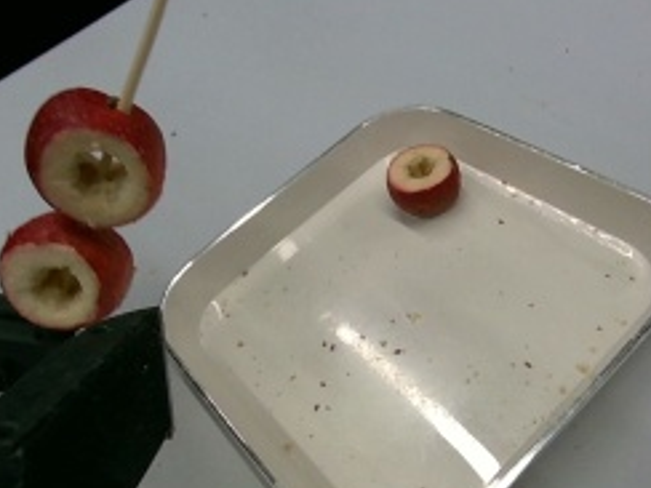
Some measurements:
Prompt: Planning a pinch grasp: is the round red-skinned fruit slice at (94, 142) narrower than the 10 mm finger gap?
1: Yes 2: No
Response: 2: No

Prompt: Could you estimate how far the round red-skinned fruit slice at (94, 142) is from the camera?
1: 131 mm 2: 268 mm
Response: 1: 131 mm

